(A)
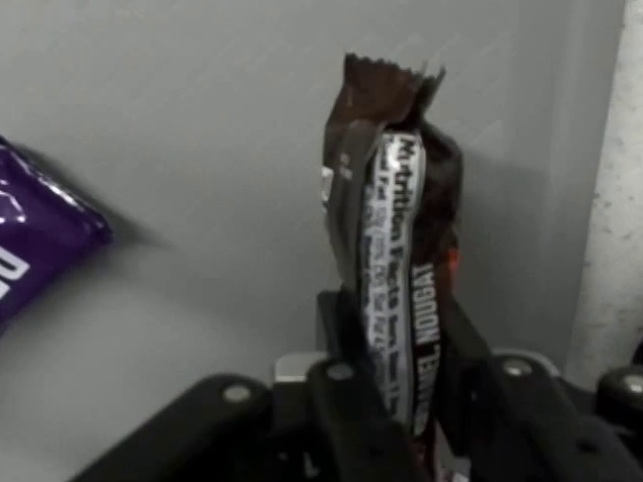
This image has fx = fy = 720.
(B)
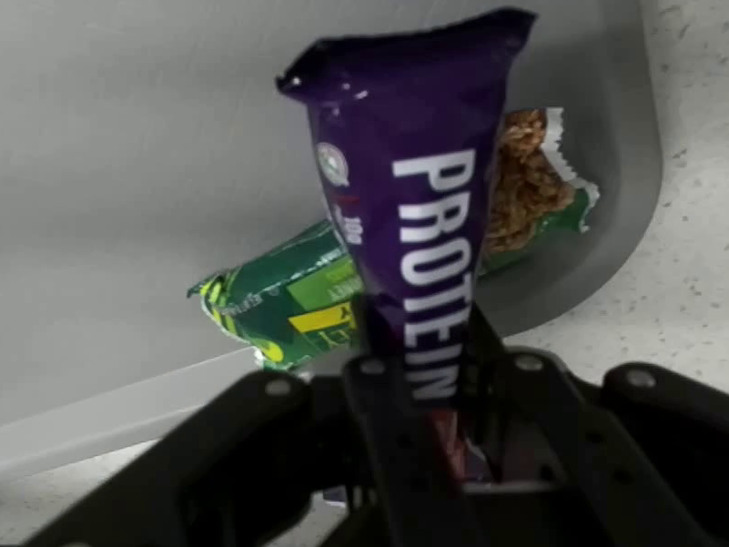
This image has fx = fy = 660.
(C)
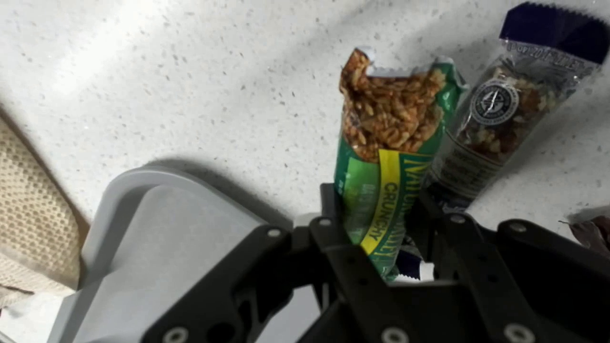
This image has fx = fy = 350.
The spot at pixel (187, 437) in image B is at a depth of 104mm.
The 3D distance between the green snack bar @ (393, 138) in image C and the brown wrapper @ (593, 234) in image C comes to 131mm.
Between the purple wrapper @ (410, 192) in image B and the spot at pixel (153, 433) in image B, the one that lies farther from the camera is the spot at pixel (153, 433) in image B.
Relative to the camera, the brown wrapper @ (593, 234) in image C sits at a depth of 175mm.
